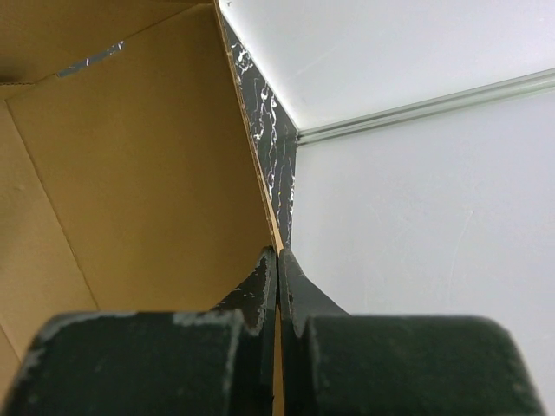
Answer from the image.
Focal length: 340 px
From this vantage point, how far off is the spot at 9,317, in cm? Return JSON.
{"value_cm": 18.9}

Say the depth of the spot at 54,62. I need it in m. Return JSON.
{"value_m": 0.178}

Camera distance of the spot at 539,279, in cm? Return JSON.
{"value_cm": 53.0}

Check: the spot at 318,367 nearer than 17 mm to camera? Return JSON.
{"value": false}

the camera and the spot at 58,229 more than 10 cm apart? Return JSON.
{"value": true}

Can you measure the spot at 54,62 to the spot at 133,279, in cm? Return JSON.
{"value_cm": 12.8}

